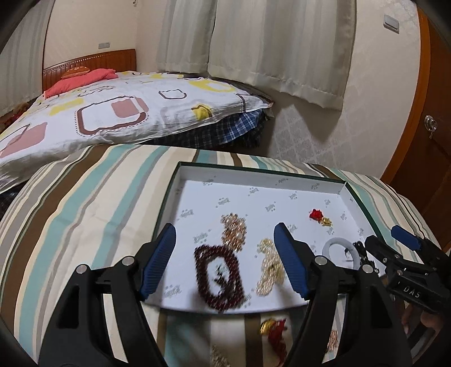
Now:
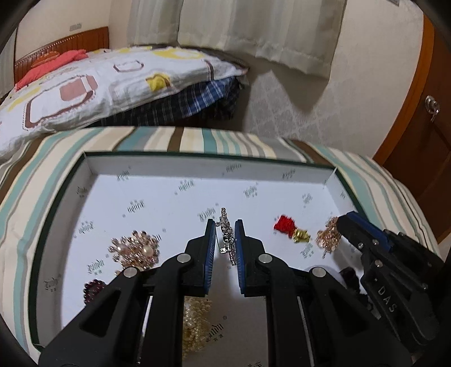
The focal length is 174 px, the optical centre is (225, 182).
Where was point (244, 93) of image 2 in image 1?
[269, 124]
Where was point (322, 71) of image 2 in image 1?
[336, 104]
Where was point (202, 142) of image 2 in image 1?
[256, 163]
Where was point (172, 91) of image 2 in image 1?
[213, 121]
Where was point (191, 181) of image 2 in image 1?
[256, 188]
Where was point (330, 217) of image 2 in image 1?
[343, 213]
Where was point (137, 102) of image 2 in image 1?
[184, 128]
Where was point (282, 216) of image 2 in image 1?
[314, 209]
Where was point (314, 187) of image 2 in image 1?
[331, 195]
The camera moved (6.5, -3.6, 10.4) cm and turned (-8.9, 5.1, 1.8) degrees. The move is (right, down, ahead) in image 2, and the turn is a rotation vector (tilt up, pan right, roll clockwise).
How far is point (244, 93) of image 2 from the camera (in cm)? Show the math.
In image 1: (269, 124)
Lens distortion: too large to triangulate
Depth ≈ 81.8 cm
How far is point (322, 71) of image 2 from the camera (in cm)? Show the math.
In image 1: (336, 104)
Lens distortion: too large to triangulate
Depth ≈ 49.4 cm
